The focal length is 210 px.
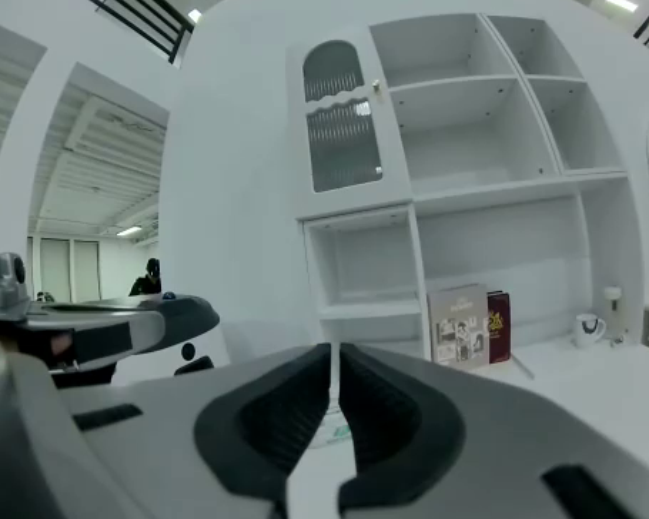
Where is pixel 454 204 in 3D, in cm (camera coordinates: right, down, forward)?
(36.5, -14.9, 53.3)

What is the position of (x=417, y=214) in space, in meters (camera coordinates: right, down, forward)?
(0.293, -0.139, 0.634)

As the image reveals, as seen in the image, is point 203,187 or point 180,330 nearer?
point 180,330

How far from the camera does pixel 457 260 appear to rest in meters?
0.66

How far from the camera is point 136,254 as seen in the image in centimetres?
489.9

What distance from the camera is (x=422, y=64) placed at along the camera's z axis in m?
0.63

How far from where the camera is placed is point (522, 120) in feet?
1.32

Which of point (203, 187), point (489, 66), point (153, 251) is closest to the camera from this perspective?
point (489, 66)

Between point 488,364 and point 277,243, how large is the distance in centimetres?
86.7

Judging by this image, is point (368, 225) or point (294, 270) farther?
point (294, 270)

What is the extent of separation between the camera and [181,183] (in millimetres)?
1145

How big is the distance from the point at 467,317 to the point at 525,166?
49.3 cm

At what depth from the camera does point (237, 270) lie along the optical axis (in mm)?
989

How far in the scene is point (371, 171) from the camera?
0.49 m

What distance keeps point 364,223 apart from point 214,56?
5.686 feet

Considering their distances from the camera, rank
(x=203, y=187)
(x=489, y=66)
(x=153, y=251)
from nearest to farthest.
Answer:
1. (x=489, y=66)
2. (x=203, y=187)
3. (x=153, y=251)

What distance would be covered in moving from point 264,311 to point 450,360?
0.74 m

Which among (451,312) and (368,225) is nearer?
(451,312)

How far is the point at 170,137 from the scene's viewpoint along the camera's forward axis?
122.1 centimetres

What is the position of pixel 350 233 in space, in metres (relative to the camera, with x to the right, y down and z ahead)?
(0.094, -0.096, 0.777)

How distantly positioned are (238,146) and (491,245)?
3.941 feet

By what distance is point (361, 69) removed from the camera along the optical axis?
483mm

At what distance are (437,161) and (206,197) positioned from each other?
1.12m
